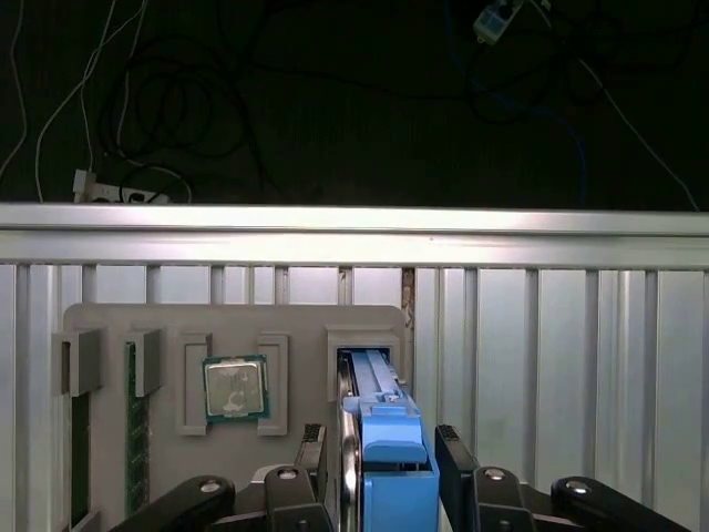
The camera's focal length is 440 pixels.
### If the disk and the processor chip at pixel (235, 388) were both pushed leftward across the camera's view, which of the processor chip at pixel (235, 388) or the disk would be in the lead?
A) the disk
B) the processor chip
B) the processor chip

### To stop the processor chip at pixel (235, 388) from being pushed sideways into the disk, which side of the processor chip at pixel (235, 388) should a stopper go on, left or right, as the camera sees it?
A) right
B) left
A) right

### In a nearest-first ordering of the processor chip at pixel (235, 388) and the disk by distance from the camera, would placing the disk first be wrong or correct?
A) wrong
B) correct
B) correct

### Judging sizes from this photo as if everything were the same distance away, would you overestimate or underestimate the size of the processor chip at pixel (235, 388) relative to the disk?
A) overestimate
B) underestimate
B) underestimate

